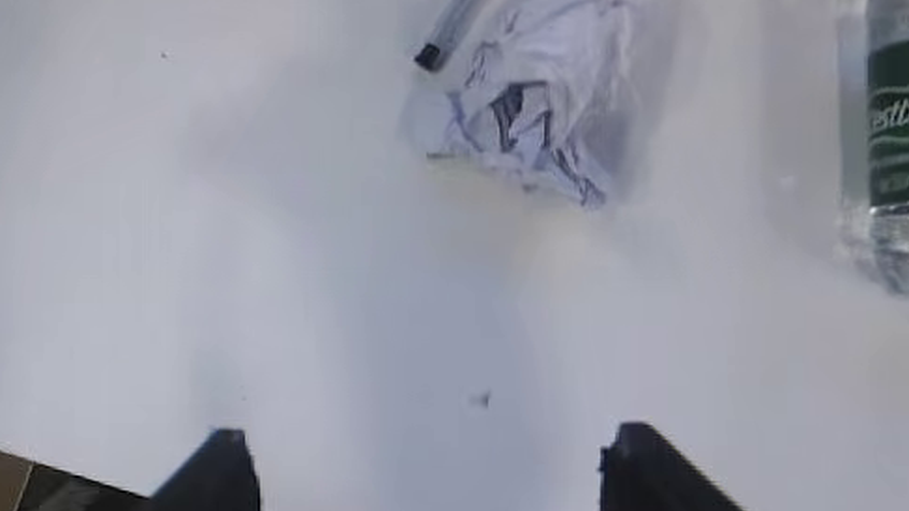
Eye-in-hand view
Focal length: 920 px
How far in front of the end effector tip, along its axis, is the paper at (x=541, y=90), in millimetres?
202 mm
How far left or right of the fingertips is the paper at (x=541, y=90), in millimetres?
Right 44 mm
